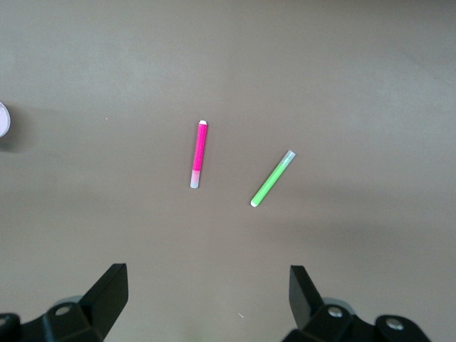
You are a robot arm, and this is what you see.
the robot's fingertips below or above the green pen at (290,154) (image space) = below
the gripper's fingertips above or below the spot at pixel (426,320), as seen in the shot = above
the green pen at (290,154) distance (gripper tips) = 0.40 m
